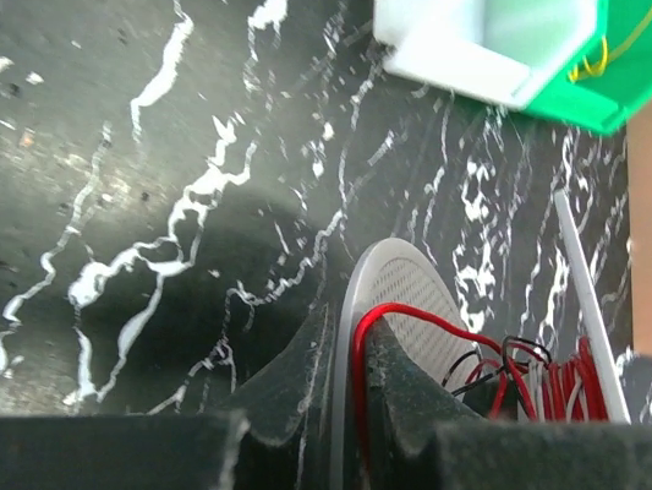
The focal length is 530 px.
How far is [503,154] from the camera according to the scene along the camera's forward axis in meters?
0.39

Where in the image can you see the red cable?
[423,320]

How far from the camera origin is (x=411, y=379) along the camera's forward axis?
9.4 cm

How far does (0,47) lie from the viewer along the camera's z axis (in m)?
0.21

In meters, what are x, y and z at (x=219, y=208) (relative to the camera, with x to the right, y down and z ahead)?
(-0.052, -0.018, 0.266)

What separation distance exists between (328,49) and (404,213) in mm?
109

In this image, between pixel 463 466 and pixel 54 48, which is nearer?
pixel 463 466

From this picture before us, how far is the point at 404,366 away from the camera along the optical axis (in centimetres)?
10.0

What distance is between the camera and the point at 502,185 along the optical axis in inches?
15.45

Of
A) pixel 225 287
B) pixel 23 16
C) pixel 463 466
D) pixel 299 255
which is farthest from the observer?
pixel 299 255

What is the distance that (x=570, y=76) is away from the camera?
41.9 cm

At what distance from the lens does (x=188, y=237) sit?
0.845 feet

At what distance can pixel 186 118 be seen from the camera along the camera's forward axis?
0.26 metres

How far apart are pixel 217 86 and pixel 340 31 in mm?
85

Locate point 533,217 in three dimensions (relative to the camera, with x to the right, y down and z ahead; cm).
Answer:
(16.8, -2.2, 41.9)

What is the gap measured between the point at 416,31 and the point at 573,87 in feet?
0.51

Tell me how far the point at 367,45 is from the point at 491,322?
218 mm

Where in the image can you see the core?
[573,379]

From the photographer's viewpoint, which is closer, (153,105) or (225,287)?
(153,105)
